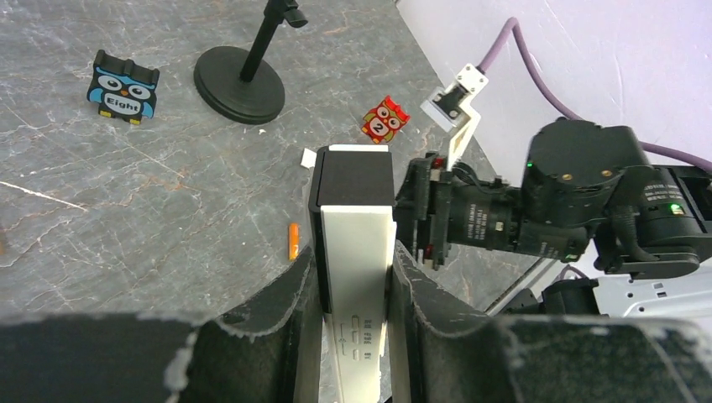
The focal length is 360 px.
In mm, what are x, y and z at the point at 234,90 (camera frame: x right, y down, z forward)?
(-156, -137, 441)

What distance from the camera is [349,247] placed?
100 mm

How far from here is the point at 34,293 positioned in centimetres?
26.8

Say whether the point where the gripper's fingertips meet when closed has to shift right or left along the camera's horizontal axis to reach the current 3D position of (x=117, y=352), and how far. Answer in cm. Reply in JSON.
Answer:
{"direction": "left", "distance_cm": 1.9}

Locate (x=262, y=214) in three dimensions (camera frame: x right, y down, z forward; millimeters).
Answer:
(-112, 14, 408)

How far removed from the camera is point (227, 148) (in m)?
0.420

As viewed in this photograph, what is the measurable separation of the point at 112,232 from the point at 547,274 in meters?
0.713

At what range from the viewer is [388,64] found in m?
0.715

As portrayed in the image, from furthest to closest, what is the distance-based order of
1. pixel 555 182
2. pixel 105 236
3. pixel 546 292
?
pixel 546 292, pixel 105 236, pixel 555 182

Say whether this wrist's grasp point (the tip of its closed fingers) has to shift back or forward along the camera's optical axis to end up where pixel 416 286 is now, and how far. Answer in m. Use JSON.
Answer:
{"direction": "back", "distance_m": 0.055}

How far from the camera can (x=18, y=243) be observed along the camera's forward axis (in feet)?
0.905

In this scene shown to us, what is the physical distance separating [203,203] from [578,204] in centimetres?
33.6

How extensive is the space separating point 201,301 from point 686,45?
0.793 metres

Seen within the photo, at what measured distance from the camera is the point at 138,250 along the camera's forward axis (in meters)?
0.321

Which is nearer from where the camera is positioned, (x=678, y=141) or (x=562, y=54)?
(x=678, y=141)

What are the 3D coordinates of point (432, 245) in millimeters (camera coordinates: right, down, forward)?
(61, 37, 308)

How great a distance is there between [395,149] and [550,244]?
0.358 meters

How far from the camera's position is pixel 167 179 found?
1.193ft

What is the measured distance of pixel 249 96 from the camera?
1.480 ft

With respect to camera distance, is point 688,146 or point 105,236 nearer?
point 105,236

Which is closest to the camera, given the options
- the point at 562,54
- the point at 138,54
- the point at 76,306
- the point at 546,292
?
the point at 76,306

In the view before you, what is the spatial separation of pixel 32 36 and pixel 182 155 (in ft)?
0.571

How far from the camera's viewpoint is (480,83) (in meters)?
0.277

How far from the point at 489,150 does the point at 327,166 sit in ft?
2.598

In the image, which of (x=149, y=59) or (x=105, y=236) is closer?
(x=105, y=236)

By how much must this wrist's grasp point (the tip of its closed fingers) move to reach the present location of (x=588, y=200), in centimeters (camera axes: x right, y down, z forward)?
(14.4, -2.1, 7.5)

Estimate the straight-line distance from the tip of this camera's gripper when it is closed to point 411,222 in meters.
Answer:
0.167
